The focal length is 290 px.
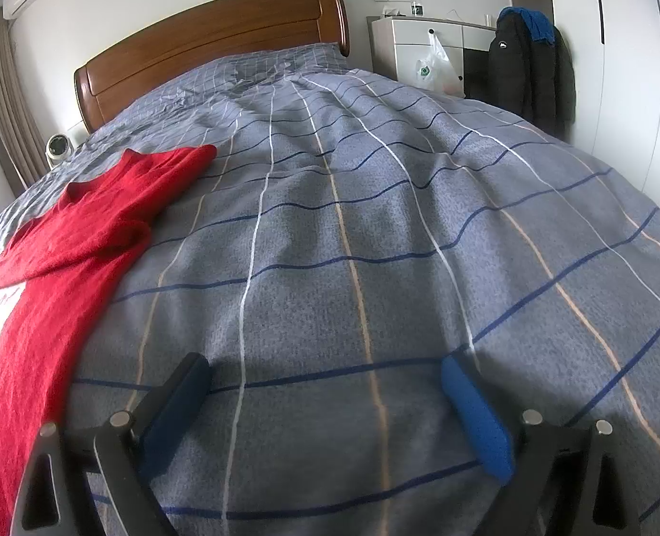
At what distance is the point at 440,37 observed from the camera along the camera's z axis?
1085mm

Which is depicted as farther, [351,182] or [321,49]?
[321,49]

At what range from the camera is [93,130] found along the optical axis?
4.448 ft

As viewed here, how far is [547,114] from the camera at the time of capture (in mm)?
1109

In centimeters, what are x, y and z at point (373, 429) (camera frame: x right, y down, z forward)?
(1.2, 4.6, 7.4)

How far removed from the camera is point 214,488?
6.1 centimetres

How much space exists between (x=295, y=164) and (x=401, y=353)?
7.41 inches

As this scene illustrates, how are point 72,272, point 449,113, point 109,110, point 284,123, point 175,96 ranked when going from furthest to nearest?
point 109,110, point 175,96, point 284,123, point 449,113, point 72,272

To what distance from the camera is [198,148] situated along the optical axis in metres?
0.233

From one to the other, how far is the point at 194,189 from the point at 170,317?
0.139m

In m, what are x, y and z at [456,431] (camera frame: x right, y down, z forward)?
(0.037, 0.047, 0.070)

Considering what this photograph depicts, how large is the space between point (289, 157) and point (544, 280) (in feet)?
0.707

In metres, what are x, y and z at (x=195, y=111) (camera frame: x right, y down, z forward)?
(-0.333, -0.395, 0.609)

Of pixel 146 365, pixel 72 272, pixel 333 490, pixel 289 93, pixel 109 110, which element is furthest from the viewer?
pixel 109 110

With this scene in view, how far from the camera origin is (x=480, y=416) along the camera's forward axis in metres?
0.064

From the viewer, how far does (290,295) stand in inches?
4.53

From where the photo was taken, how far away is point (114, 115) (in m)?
1.325

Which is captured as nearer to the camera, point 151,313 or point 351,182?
point 151,313

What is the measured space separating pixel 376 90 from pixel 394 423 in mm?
376

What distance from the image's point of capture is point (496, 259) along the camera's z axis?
0.382 feet

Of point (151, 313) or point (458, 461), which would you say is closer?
point (458, 461)

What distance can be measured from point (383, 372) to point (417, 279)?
0.046 meters

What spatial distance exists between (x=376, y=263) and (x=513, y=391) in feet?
0.253
